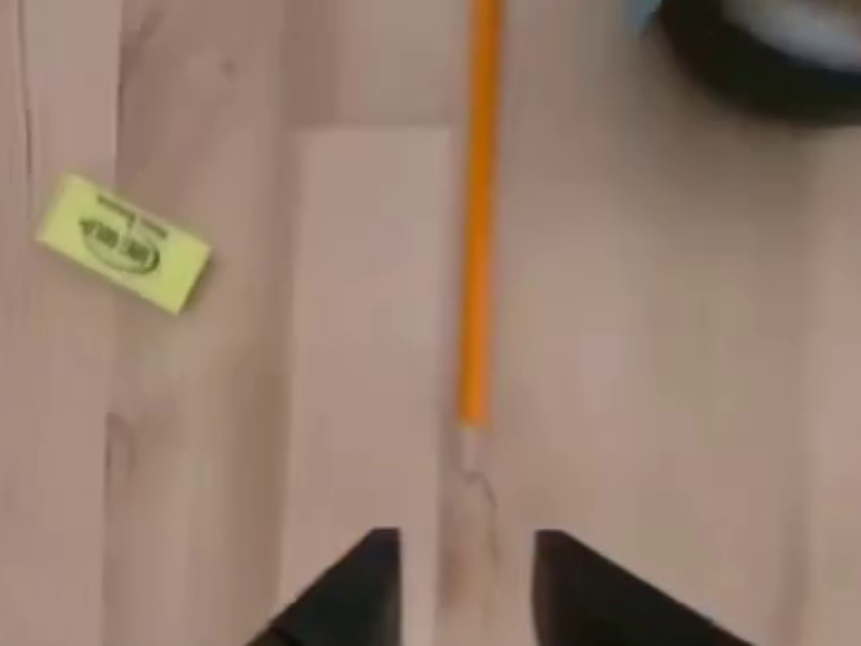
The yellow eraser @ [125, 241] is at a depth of 21 centimeters.
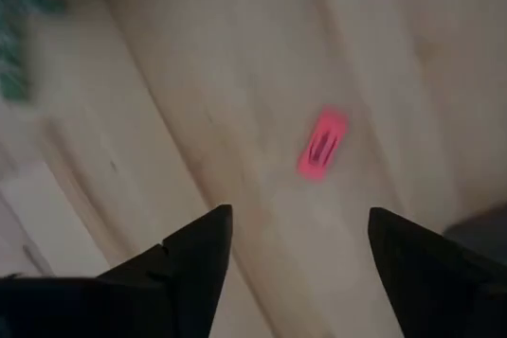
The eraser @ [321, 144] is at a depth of 23 centimeters.
